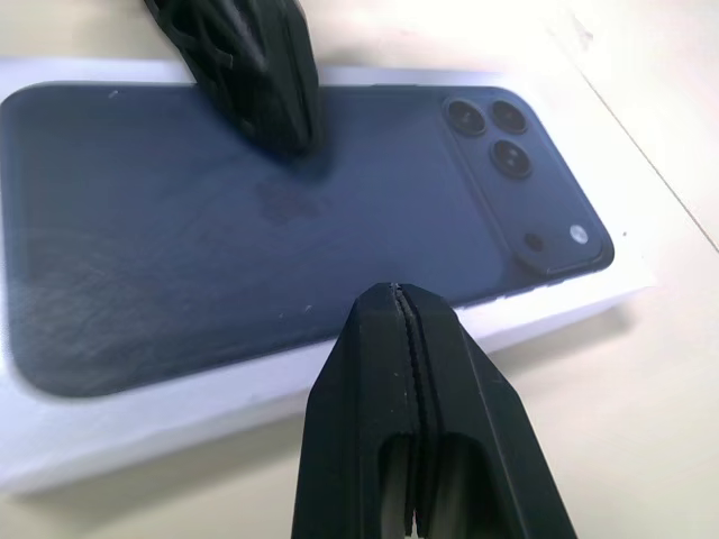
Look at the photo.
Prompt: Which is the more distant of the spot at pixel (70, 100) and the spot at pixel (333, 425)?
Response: It would be the spot at pixel (70, 100).

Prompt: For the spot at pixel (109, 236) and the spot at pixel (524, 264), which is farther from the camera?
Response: That would be the spot at pixel (524, 264).

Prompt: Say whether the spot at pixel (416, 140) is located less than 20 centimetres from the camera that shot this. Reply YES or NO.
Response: YES

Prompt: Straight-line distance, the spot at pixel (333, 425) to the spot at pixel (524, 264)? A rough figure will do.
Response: Close to 9 centimetres.

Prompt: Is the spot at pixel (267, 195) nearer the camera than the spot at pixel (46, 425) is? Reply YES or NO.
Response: NO

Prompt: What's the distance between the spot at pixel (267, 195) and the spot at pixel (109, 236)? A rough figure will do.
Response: It comes to 4 centimetres.

